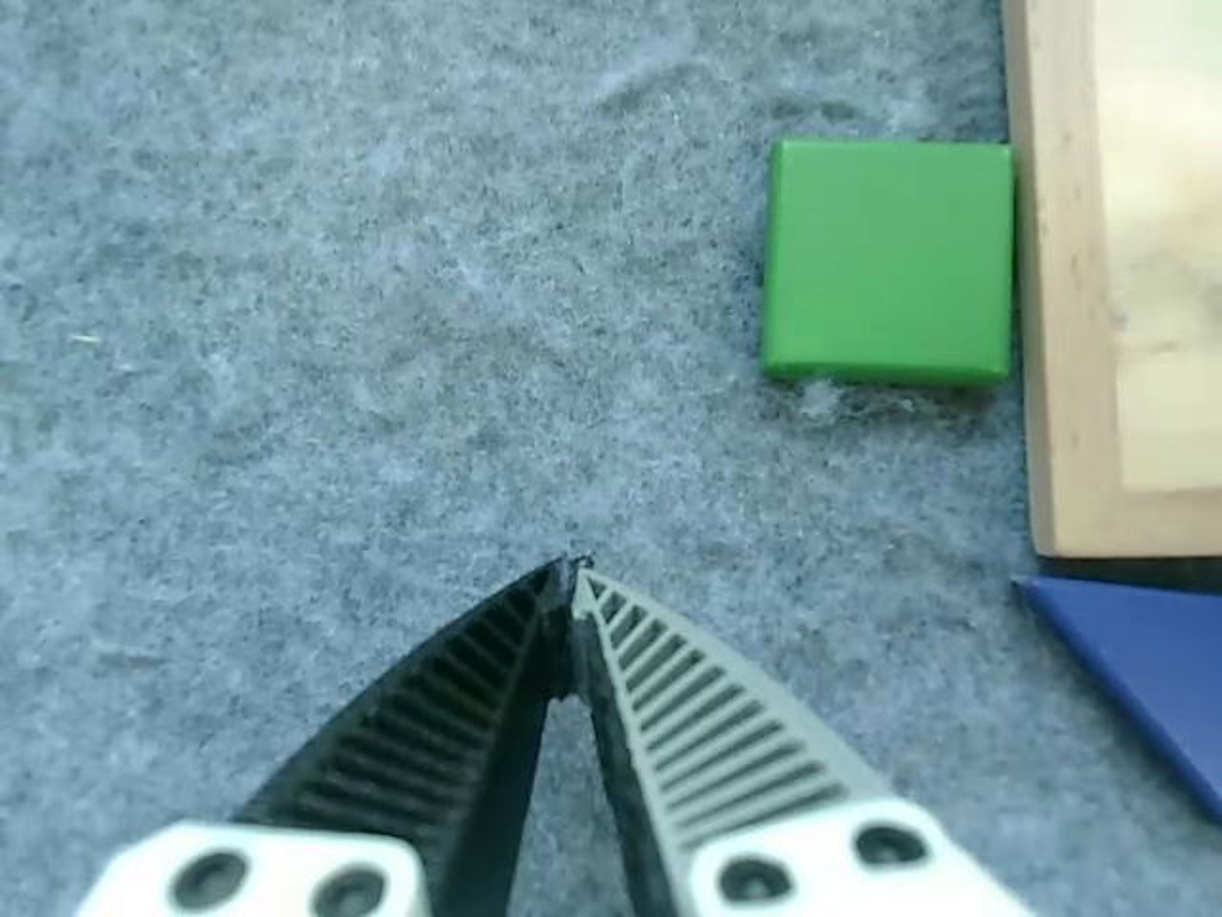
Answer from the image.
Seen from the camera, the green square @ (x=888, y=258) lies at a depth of 12.4 cm.
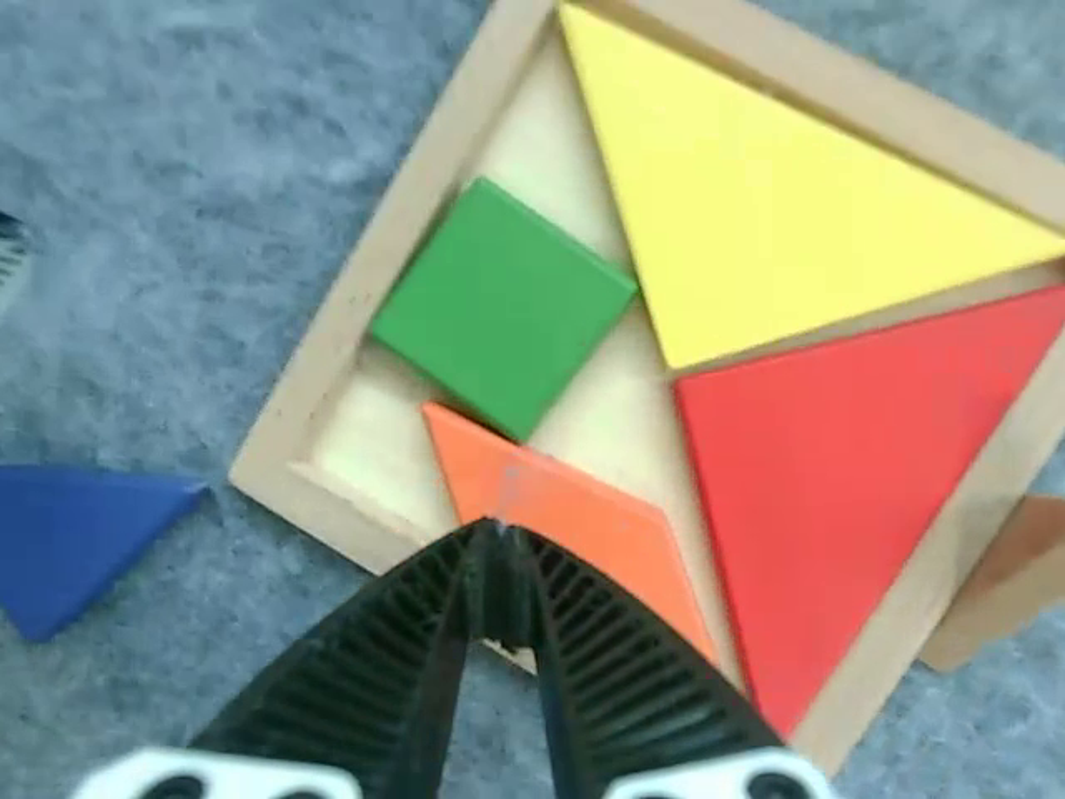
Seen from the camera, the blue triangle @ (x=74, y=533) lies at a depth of 14.4 cm.
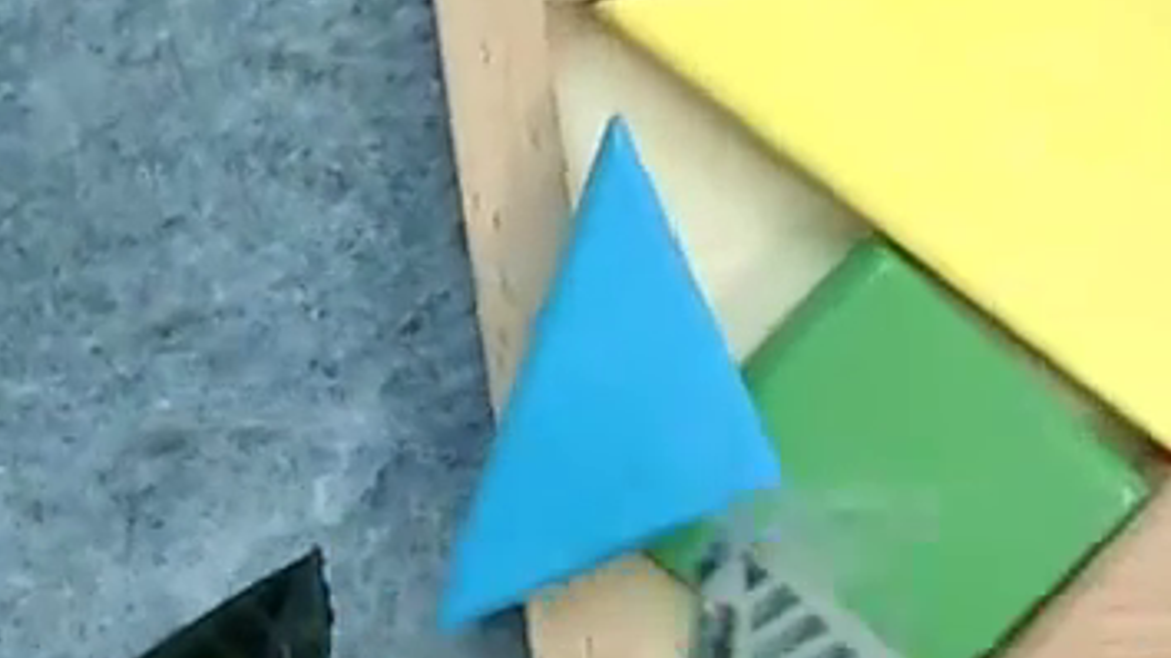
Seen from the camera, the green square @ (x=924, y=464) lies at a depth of 13.7 cm.
